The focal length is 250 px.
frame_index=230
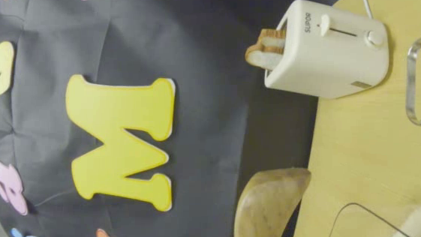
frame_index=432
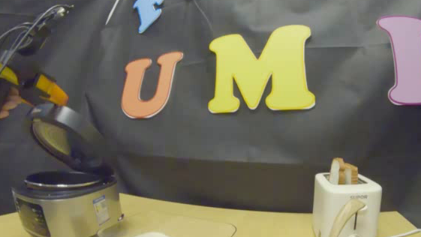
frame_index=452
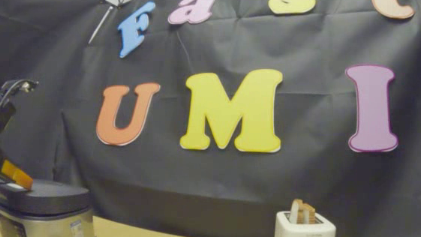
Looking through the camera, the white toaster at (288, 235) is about 450 mm away.
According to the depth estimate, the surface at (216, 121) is 831 mm from the camera.
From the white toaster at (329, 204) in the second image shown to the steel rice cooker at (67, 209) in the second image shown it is 526 mm.
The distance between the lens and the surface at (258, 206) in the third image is 704 mm.
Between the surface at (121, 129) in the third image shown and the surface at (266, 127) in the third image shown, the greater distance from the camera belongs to the surface at (121, 129) in the third image shown.
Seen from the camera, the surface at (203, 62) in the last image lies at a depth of 933 mm.
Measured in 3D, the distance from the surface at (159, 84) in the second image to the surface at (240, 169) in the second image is 496 mm.
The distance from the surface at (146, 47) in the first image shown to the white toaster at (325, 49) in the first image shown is 375 mm.
